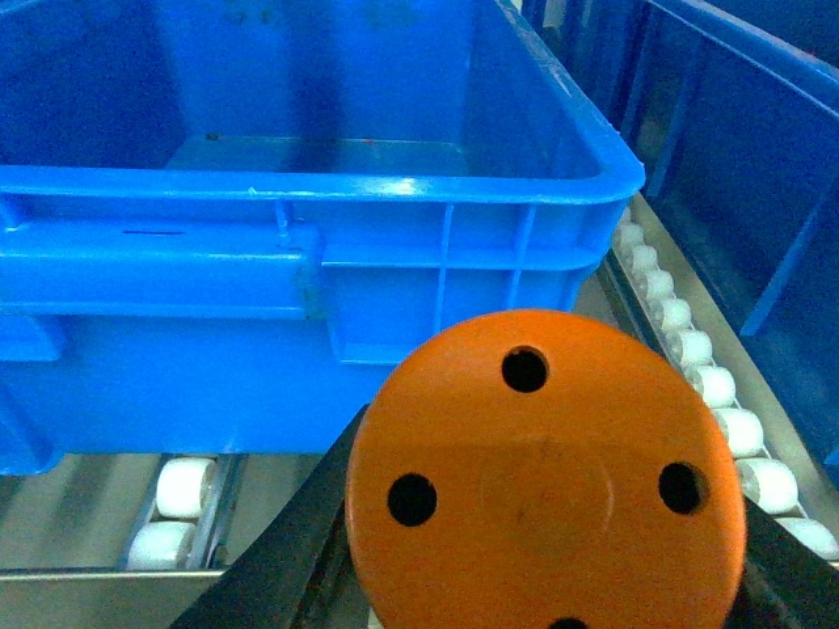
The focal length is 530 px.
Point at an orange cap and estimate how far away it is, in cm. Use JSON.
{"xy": [546, 478], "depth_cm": 6.3}
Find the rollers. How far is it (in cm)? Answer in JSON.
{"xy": [184, 505], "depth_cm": 26.0}
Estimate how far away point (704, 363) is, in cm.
34.5
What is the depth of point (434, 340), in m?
0.071
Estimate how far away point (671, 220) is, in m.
0.460
